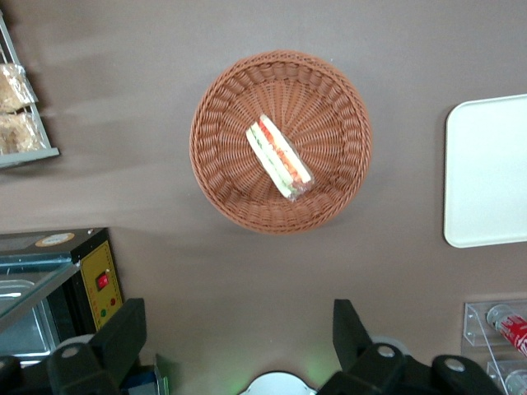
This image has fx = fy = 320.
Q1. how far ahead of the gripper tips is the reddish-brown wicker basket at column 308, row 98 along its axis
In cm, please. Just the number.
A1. 39.6

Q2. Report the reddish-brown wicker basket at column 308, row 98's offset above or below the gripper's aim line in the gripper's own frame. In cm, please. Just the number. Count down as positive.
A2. -16.1

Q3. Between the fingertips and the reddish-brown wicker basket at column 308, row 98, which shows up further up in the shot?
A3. the reddish-brown wicker basket at column 308, row 98

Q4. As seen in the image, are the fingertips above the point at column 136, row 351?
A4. yes

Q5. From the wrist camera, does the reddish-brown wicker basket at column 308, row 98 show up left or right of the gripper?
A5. right

